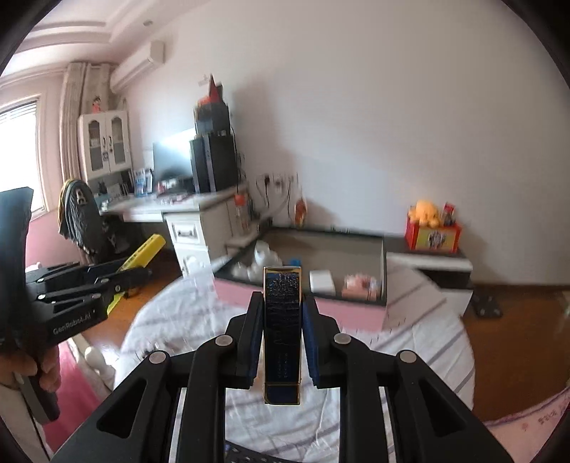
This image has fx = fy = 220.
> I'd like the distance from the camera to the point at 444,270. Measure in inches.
The range from the camera to the point at 444,270 is 37.3 inches.
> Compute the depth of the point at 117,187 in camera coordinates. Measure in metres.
From the viewpoint of this photo, the point at 117,187 is 1.870 metres away.
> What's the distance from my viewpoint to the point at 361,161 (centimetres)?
The point at 361,161 sits 120.4 centimetres from the camera.
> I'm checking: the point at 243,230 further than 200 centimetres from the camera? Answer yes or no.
no
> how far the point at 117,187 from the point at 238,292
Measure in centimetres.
The distance separating the point at 117,187 and the point at 238,292 is roughly 240.8 centimetres.
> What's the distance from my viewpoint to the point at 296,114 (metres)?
The point at 296,114 lies at roughly 1.214 metres from the camera.
